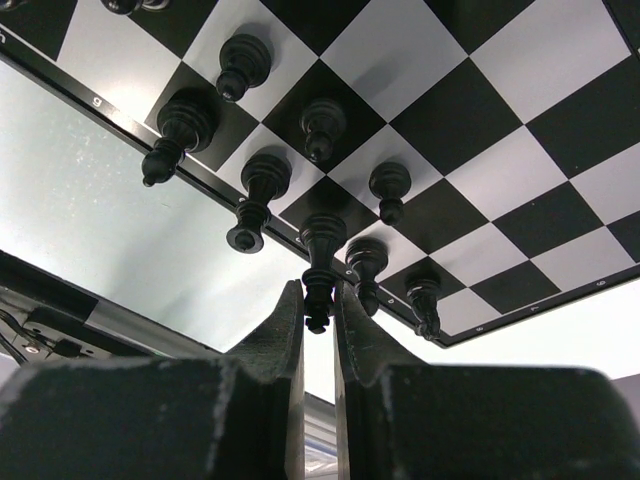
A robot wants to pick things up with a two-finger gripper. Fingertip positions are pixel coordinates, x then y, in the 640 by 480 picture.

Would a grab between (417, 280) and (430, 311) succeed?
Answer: Yes

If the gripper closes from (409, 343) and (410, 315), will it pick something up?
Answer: No

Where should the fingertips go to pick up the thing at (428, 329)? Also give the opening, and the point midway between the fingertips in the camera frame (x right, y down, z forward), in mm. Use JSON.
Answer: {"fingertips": [[390, 282], [454, 311]], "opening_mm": 40, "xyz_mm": [49, 27, 192]}

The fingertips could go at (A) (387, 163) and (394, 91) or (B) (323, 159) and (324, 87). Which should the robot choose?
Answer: B

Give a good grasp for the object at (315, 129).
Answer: [[317, 163], [321, 80]]

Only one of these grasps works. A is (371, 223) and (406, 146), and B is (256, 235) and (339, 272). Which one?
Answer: A

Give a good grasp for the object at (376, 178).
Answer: [[339, 192], [445, 178]]

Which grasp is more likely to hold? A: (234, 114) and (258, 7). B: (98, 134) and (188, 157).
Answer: A

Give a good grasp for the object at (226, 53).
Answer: [[231, 106], [257, 16]]

